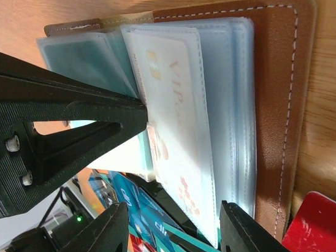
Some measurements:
Input: What's the distance to the red card near (328, 236) from the camera position?
(A) 8.0 centimeters
(B) 3.9 centimeters
(C) 16.2 centimeters
Output: A
Input: I'd like the distance from the camera to the surface at (165, 105).
(A) 10.6 centimeters
(B) 15.0 centimeters
Output: A
Input: Could you check which is nearer to the camera, the surface at (235, 9) or the surface at (238, 194)?
(A) the surface at (235, 9)
(B) the surface at (238, 194)
Output: A
Input: How much is the distance from the red card near (328, 236) to the surface at (238, 194)?
(A) 4.9 centimeters
(B) 3.3 centimeters
Output: B
Input: How far into the scene is the surface at (249, 23), counting from the camera?
(A) 1.7 centimeters
(B) 13.7 centimeters
(C) 3.4 centimeters
(D) 6.9 centimeters
Output: D
Input: Camera-to-surface at (257, 240) range?
(A) 12.8 centimeters
(B) 6.3 centimeters
Output: B
Input: Guess how far the surface at (3, 79) is from the lens.
(A) 5.0 centimeters
(B) 9.5 centimeters
(C) 18.0 centimeters
(D) 2.6 centimeters
Output: B
Input: What's the length of the vector from the surface at (257, 240) to the surface at (7, 105)?
(A) 78.9 centimeters
(B) 9.2 centimeters
(C) 38.5 centimeters
(D) 18.8 centimeters
Output: B
